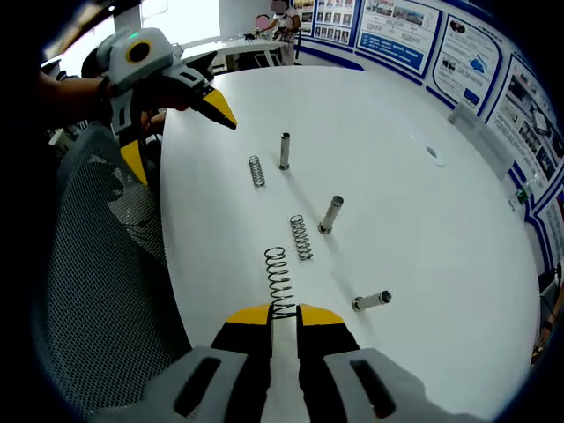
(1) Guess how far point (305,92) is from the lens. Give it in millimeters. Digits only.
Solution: 442
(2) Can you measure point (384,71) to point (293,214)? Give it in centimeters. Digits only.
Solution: 265.0
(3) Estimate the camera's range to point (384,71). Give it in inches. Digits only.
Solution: 62.6
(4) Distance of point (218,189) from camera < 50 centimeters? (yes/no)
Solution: Yes
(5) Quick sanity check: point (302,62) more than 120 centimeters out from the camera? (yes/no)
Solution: Yes
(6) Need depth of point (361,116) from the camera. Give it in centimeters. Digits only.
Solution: 39.0
